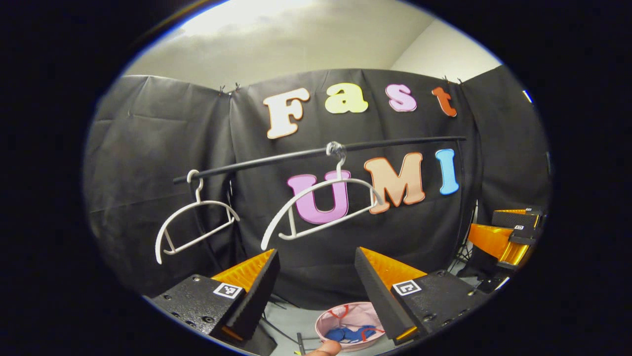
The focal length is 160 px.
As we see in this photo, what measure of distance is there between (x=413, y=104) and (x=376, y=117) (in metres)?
0.278

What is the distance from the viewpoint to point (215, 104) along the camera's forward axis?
0.746m

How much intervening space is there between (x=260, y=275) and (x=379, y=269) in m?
0.092

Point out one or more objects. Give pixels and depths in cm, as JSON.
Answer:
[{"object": "rail", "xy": [316, 153], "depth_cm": 33.0}]

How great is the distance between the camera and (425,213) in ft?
2.251

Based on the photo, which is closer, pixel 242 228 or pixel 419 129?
pixel 419 129

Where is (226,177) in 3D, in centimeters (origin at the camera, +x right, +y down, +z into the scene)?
(-48.9, -2.3, 76.6)

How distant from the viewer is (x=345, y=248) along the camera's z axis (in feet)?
2.390

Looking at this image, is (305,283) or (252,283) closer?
(252,283)

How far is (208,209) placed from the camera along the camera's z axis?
61.3 centimetres

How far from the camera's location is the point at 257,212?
0.792m

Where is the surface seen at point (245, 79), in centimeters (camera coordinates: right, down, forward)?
(-53.1, -86.6, 86.5)

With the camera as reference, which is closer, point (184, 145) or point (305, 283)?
point (184, 145)

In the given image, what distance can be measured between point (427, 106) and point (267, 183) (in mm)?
1057

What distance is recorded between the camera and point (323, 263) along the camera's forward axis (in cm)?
73.2

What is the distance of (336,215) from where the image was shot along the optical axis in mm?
745

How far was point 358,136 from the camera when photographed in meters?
0.732

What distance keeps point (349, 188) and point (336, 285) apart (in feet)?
2.123
